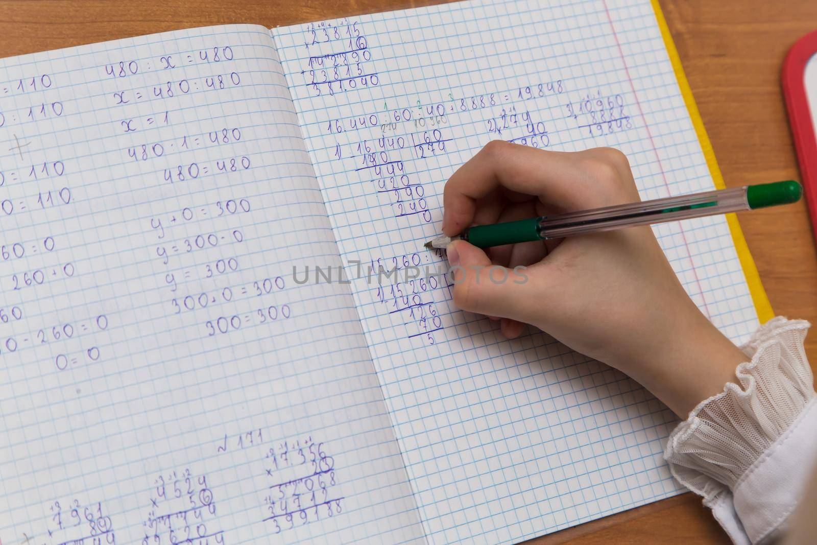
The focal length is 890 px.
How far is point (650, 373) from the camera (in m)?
0.396
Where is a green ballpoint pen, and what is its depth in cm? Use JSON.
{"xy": [631, 216], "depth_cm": 35.2}
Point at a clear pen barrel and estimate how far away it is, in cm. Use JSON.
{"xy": [644, 212], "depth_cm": 34.9}
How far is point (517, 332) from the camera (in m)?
0.402
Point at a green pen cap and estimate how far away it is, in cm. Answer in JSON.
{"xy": [774, 193], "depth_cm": 32.6}
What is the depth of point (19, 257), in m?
0.372
